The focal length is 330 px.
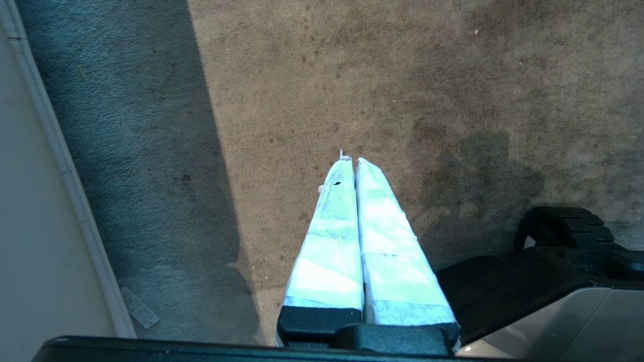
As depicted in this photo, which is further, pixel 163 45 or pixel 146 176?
pixel 146 176

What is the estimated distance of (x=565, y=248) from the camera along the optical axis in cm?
40.5

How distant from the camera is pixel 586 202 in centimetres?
51.9

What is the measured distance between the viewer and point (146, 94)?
496 millimetres

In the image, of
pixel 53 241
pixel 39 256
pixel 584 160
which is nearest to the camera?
pixel 39 256

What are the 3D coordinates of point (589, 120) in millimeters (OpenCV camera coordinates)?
(396, -98, 482)

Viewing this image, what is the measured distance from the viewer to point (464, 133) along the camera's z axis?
496 mm

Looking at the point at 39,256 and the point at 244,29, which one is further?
the point at 244,29

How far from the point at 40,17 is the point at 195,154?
11.32 inches

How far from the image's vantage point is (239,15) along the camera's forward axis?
1.508 ft

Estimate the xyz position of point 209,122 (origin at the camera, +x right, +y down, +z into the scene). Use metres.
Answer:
(-0.175, -0.098, 0.505)

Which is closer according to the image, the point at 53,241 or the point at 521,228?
the point at 53,241

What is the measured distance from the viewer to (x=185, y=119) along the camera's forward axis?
0.504 m

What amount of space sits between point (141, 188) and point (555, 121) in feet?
2.156

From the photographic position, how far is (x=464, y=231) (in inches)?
21.32

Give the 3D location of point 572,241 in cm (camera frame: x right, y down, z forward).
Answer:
(32.1, 7.2, 41.8)

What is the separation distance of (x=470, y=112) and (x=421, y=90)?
3.21 inches

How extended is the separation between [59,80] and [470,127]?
2.061 feet

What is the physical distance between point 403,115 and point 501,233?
0.260 meters

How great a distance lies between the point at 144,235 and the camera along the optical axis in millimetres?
564

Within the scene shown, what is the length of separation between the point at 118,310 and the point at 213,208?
0.635ft

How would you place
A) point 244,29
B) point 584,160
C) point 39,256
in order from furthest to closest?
point 584,160, point 244,29, point 39,256

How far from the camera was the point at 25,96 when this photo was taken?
1.100 ft
